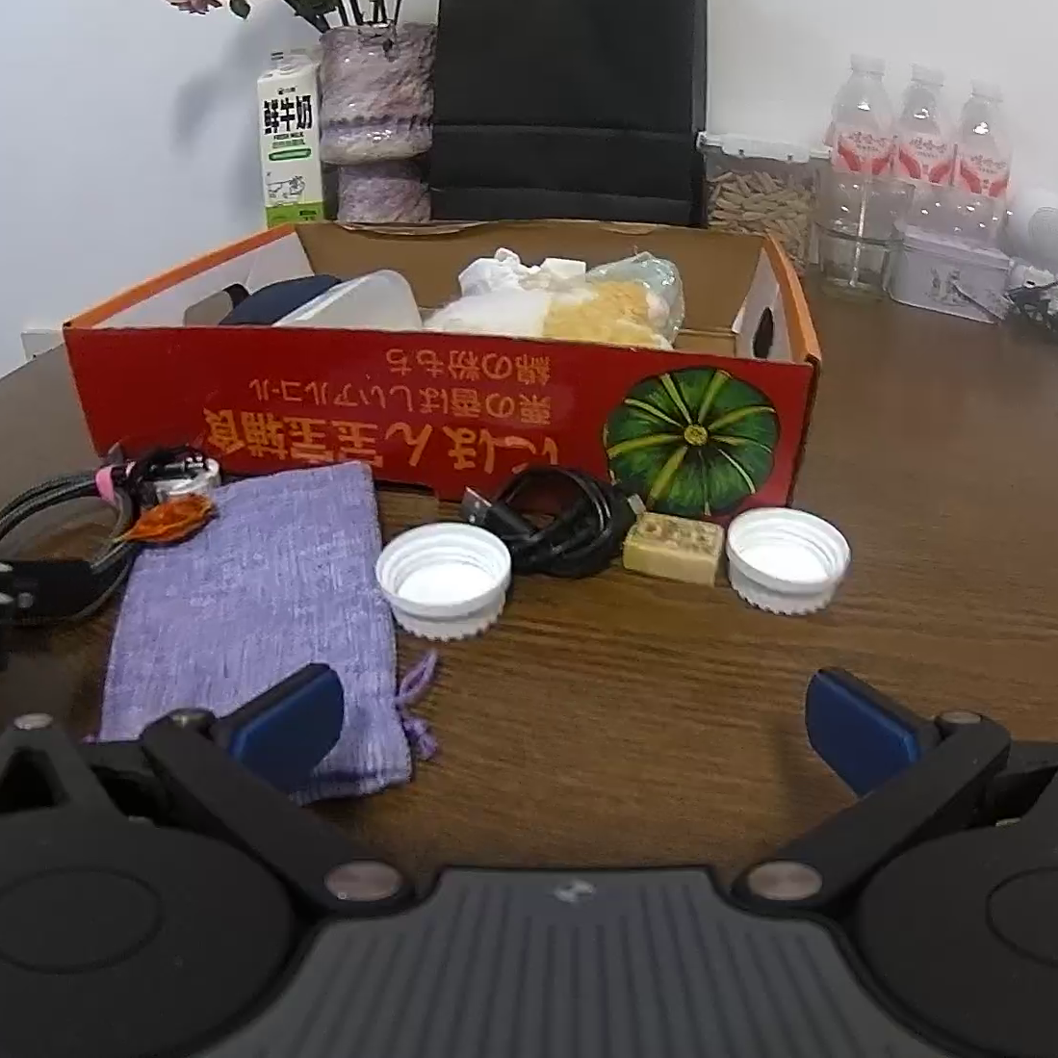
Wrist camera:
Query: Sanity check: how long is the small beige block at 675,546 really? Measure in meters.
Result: 0.033 meters
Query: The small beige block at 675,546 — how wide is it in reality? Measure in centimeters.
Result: 2.2 centimeters
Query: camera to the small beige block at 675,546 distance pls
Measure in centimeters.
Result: 23.8 centimeters
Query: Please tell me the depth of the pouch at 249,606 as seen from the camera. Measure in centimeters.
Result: 21.2 centimeters
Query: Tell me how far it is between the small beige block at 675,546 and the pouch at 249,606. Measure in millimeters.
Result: 142 millimeters
